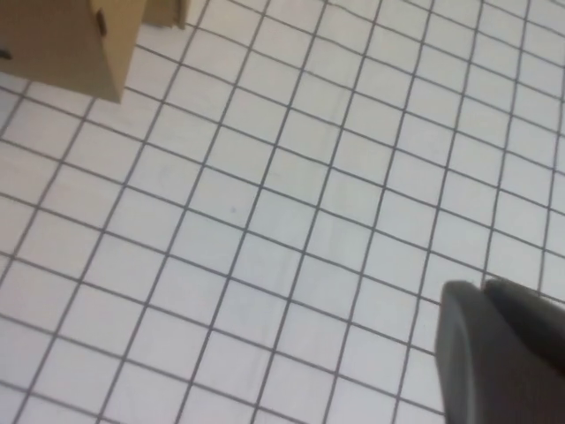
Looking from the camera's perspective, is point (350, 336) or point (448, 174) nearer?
point (350, 336)

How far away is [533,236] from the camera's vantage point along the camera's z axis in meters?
0.45

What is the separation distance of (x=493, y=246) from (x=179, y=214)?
0.26m

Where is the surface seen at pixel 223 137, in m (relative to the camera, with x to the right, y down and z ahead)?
(-0.042, -0.065, 0.428)

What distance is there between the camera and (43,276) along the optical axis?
0.37 meters

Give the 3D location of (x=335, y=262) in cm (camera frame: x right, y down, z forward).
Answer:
(4.6, 3.5, 41.2)

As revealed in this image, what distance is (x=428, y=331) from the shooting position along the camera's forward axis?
407 mm

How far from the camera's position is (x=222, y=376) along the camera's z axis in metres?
0.37

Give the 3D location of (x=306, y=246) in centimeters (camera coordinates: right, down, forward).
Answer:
(2.4, 2.2, 41.2)

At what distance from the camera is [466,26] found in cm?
51.3

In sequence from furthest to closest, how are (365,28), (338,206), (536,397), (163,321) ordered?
(365,28) → (338,206) → (163,321) → (536,397)

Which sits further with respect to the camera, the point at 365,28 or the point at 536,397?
the point at 365,28

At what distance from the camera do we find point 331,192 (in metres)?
0.43

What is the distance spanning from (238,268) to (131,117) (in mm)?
146

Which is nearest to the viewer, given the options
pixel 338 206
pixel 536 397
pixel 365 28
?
pixel 536 397

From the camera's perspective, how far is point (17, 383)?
34.7cm

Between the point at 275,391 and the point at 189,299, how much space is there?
0.290 feet

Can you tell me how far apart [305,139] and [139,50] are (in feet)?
0.50

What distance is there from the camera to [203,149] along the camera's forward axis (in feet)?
1.38

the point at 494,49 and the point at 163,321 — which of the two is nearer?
the point at 163,321

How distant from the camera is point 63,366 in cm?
35.5

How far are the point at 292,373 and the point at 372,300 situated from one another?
0.08m

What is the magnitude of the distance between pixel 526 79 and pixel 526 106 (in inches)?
1.20
